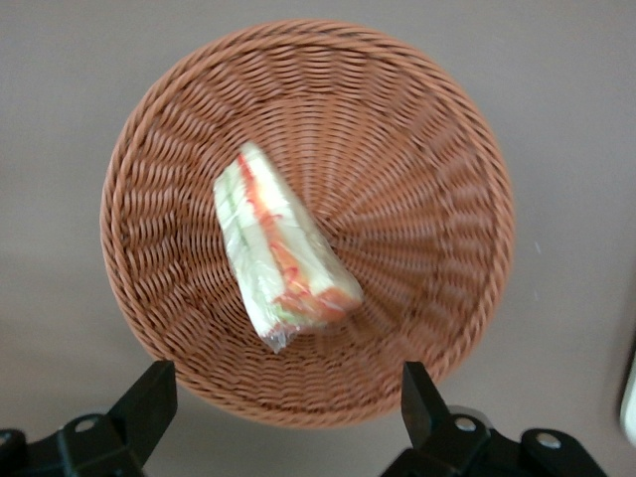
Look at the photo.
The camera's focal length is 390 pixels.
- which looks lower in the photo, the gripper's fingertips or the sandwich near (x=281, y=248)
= the gripper's fingertips
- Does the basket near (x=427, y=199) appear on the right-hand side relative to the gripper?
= yes
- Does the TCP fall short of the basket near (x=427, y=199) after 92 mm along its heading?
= yes
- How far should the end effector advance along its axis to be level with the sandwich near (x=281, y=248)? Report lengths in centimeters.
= 6.3
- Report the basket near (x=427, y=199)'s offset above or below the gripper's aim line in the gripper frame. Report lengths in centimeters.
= 6.3 up
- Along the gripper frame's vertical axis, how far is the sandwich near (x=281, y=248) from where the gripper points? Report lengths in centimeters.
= 4.0 up
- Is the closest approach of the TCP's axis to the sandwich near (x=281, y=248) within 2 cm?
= no
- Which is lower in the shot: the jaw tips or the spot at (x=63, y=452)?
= the spot at (x=63, y=452)
